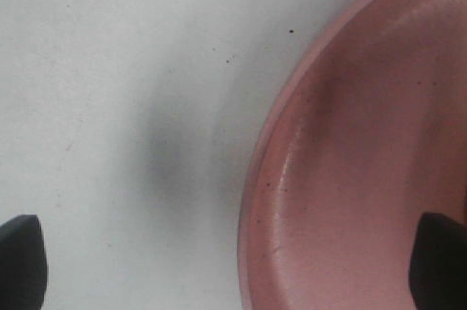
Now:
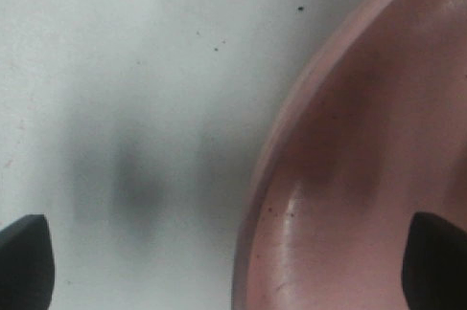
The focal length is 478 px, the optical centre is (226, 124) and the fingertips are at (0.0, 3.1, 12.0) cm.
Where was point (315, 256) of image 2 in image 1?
[304, 226]
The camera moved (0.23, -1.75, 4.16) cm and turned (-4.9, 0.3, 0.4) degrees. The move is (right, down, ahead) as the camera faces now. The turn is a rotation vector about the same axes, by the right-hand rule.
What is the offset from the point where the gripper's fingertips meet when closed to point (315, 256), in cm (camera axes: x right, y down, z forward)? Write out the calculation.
Match in image 1: (304, 226)
Lens distortion: small
Corrected for the turn = (304, 226) rotated by (4.9, -0.3, -0.4) degrees = (301, 183)
Parallax in y = 183 − 256 = -73 px
Pixels from centre = 183 − 124 = 59 px
Depth = (focal length × move down − pixels from centre × move ahead) ÷ parallax = (478 × (-1.75) − 59 × 4.16) ÷ (-73) = (-836.5 − 245.44) ÷ (-73) = -1081.94 ÷ (-73) = 14.8 cm
Right of the camera = (x − centre x) × depth ÷ focal length = (315 − 226) × 14.8 ÷ 478 = 2.8 cm
Down from the camera = (y − centre y) × depth ÷ focal length = (256 − 124) × 14.8 ÷ 478 = 4.1 cm
Offset = (right, down, depth) − fingertips = (2.8, 4.1, 14.8) − (0.0, 3.1, 12.0) = (2.8, 1.0, 2.8) cm
Would the fingertips close on that exact spot? no
